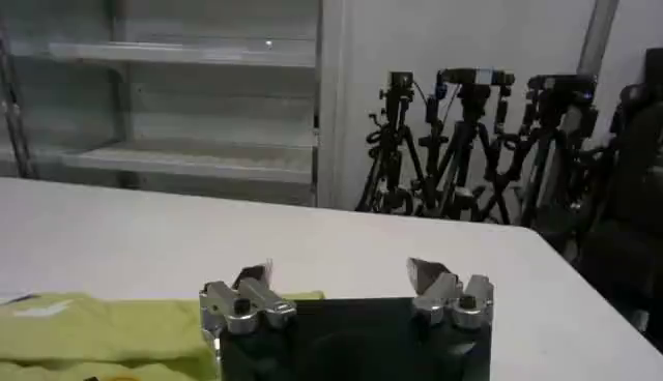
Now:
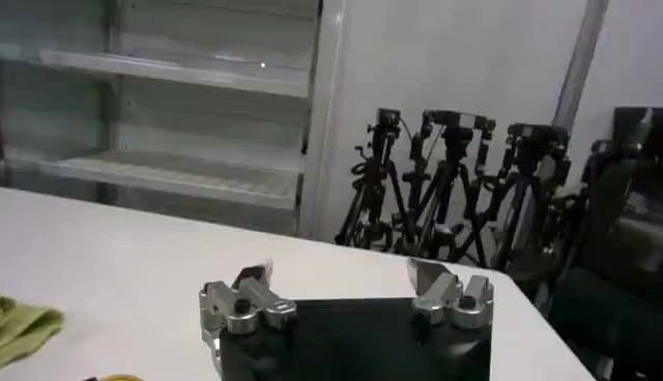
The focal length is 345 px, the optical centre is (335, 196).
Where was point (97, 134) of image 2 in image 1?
[113, 124]
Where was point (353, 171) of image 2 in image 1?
[368, 140]
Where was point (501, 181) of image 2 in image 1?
[523, 139]
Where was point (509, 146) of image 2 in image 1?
[529, 101]
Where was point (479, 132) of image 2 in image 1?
[497, 88]
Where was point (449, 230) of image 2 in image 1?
[470, 193]
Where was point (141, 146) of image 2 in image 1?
[156, 133]
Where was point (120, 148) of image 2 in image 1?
[136, 137]
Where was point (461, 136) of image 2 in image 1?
[478, 94]
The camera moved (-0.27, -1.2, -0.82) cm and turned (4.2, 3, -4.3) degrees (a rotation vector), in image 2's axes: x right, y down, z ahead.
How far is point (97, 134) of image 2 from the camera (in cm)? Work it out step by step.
Same point in image 1: (113, 124)
Lens distortion: small
Corrected for the turn = (113, 124) rotated by (-4.2, -3, 4.3) degrees = (95, 131)
Disparity in y = 131 - 134 = -3 px, too small to triangulate
Estimated depth ≈ 145.6 cm
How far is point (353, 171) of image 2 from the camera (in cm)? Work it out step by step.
Same point in image 1: (368, 140)
Lens distortion: small
Corrected for the turn = (368, 140) rotated by (-4.2, -3, 4.3) degrees = (353, 168)
Disparity in y = 168 - 171 = -3 px, too small to triangulate
Estimated depth ≈ 137.8 cm
